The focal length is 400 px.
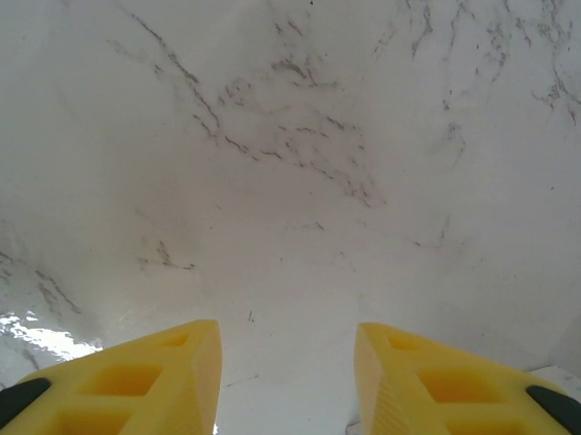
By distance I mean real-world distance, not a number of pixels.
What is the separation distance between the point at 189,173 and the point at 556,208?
0.481ft

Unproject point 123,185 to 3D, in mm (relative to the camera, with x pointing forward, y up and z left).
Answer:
(100, 8, 42)

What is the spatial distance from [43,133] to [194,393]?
0.07 meters

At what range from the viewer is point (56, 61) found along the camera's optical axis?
88 mm

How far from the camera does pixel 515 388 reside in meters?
0.06

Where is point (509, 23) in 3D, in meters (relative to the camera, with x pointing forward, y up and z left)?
(0.132, 0.064, -0.072)

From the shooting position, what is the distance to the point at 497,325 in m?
0.17

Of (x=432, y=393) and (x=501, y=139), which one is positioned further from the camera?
(x=501, y=139)

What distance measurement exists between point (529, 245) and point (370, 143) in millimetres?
89

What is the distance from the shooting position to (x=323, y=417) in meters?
0.14

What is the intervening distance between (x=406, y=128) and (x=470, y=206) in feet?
0.14

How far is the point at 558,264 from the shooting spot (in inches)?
6.79

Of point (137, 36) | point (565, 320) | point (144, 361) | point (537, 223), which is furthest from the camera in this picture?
point (565, 320)

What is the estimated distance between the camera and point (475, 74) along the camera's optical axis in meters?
0.13

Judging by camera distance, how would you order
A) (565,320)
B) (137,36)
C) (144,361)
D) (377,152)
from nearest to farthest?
(144,361) < (137,36) < (377,152) < (565,320)

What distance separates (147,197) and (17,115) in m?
0.03

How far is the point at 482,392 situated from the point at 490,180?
99 mm

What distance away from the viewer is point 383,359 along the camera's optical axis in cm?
7.3

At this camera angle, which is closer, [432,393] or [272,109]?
[432,393]

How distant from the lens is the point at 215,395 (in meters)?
0.09

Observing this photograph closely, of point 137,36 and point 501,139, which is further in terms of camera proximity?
point 501,139

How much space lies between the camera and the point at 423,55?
0.404 ft

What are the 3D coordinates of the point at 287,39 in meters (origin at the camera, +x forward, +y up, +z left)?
(0.107, 0.047, 0.001)
